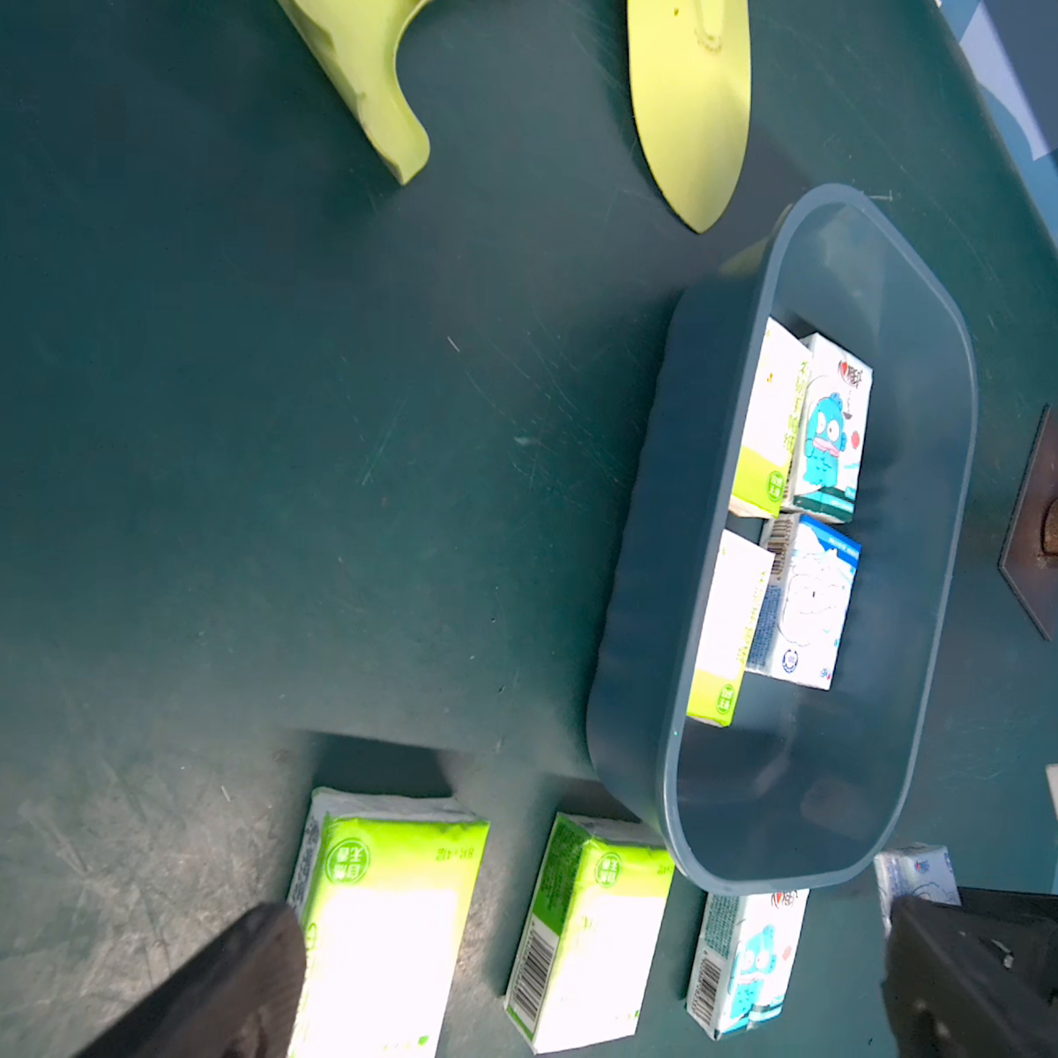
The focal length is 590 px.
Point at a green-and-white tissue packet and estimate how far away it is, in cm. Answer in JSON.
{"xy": [583, 925], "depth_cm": 21.7}
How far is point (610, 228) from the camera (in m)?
0.225
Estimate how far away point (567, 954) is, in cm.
21.5
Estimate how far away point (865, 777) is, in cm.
28.0
